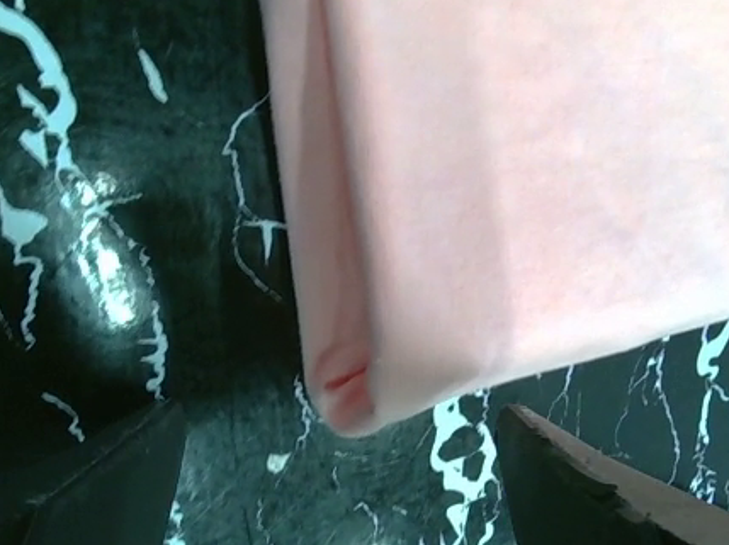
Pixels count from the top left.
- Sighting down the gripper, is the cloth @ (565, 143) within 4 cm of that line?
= Nope.
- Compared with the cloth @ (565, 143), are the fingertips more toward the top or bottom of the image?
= Bottom.
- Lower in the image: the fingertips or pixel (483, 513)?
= Pixel (483, 513).
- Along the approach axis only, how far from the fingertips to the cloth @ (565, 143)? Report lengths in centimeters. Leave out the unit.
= 6.3
